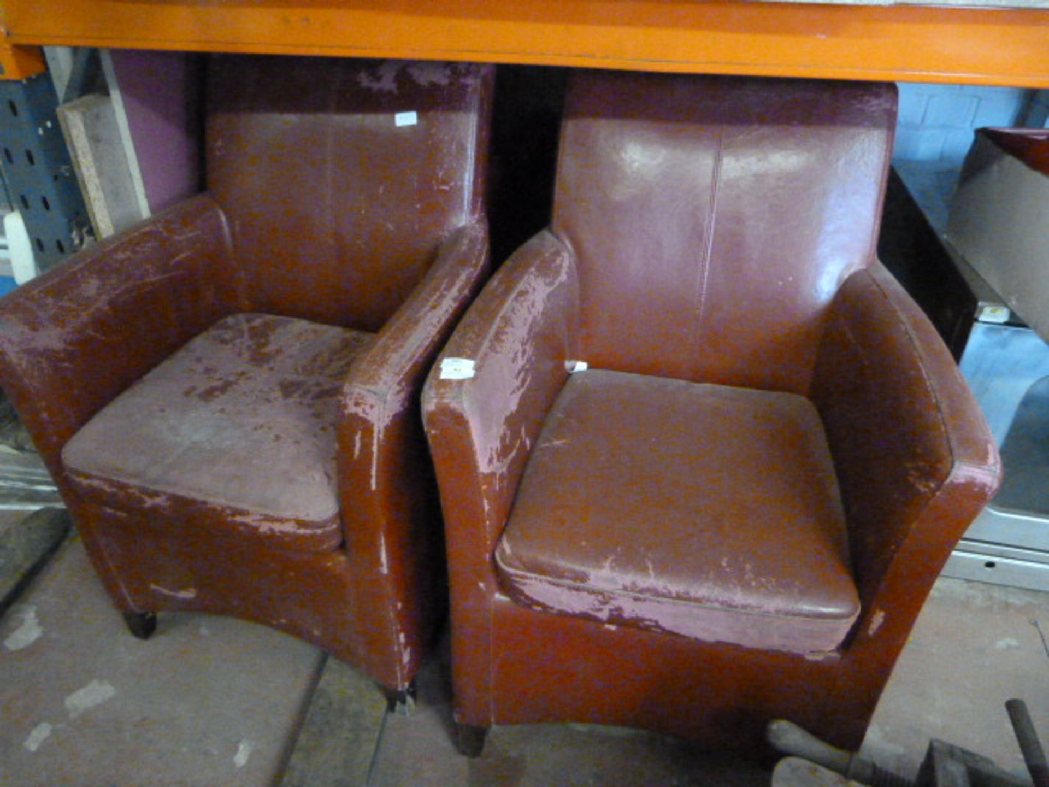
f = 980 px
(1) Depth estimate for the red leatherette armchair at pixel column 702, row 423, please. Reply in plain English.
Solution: The depth of the red leatherette armchair at pixel column 702, row 423 is 1.49 m.
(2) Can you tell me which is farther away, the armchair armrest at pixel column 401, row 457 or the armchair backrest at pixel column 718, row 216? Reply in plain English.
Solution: Depth comparison of the armchair armrest at pixel column 401, row 457 and the armchair backrest at pixel column 718, row 216: the farther is the armchair backrest.
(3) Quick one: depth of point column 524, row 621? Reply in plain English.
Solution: From the lens, point column 524, row 621 is about 1.33 m away.
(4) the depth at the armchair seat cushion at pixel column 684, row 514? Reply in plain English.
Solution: The armchair seat cushion at pixel column 684, row 514 sits 1.31 m from the camera.
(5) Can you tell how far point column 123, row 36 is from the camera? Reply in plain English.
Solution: Point column 123, row 36 has a depth from the camera of 1.38 m.
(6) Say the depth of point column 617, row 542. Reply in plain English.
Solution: The z-distance from the camera to point column 617, row 542 is 1.26 m.
